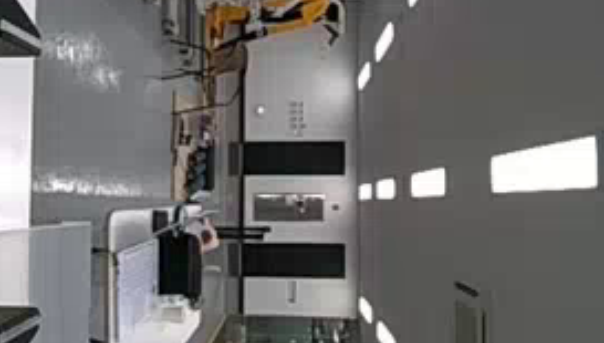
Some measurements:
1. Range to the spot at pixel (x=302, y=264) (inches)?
342.5 in from the camera.
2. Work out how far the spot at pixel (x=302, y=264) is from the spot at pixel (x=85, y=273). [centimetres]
Straight line: 821.4 cm.
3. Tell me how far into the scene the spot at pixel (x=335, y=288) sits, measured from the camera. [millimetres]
8871 mm from the camera.
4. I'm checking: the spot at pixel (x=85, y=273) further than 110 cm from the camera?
No
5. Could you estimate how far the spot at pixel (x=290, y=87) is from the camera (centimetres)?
872.8 cm.
